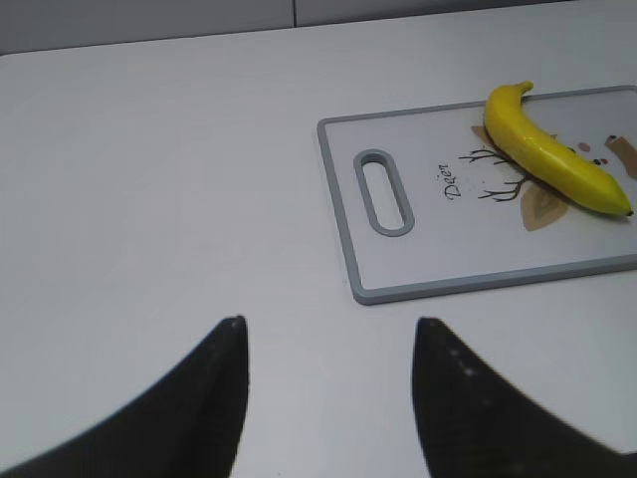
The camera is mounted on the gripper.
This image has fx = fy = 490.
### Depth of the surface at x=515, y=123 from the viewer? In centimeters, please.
45.9 cm

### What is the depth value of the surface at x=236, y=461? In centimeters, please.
31.4 cm

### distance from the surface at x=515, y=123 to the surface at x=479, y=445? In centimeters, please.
43.4 cm

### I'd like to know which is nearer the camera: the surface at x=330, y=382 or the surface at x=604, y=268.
The surface at x=330, y=382

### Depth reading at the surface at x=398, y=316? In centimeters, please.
37.8 cm

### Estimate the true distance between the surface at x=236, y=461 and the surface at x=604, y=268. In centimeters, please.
31.8 cm

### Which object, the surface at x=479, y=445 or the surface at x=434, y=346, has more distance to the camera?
The surface at x=434, y=346

